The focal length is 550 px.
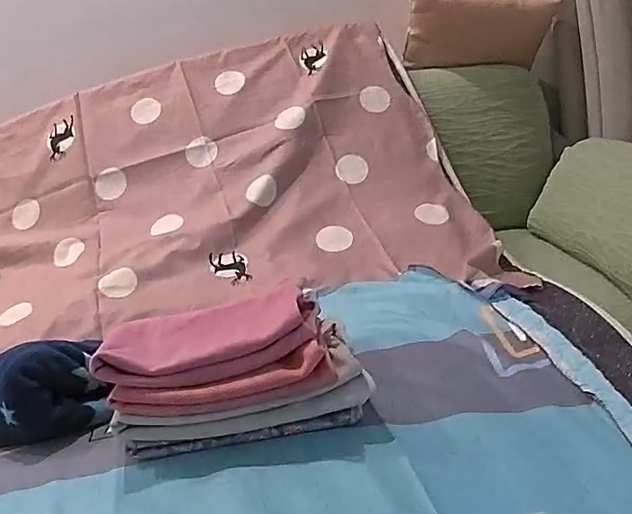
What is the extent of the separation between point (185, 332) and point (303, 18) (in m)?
1.083

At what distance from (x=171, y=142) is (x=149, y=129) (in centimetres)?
6.5

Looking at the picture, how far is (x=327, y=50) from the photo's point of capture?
1.257m

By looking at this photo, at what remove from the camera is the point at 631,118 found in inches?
45.88

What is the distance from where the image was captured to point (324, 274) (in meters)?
0.956

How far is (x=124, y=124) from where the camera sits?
1173mm

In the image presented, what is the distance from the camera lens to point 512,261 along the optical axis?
40.09 inches

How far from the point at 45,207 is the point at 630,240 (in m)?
1.160

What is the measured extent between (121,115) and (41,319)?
0.536 metres

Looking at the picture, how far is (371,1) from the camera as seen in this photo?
53.30 inches

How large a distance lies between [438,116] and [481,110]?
0.116m

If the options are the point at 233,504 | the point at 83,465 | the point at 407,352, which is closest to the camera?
the point at 233,504

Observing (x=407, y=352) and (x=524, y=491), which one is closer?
(x=524, y=491)

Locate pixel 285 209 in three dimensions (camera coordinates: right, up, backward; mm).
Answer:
(-60, 93, -1089)

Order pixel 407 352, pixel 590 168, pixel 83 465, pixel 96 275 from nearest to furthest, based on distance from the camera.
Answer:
pixel 83 465 < pixel 407 352 < pixel 96 275 < pixel 590 168

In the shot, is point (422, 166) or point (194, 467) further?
point (422, 166)

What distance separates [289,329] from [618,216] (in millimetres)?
774

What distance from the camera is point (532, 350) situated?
0.623 m

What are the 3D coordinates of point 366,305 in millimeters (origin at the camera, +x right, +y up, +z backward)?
(70, -67, -764)

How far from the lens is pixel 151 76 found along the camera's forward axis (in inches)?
48.01

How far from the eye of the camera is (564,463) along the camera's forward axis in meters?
0.430

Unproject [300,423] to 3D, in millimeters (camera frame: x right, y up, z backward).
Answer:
(-13, -143, -464)

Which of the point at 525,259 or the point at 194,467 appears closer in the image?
the point at 194,467
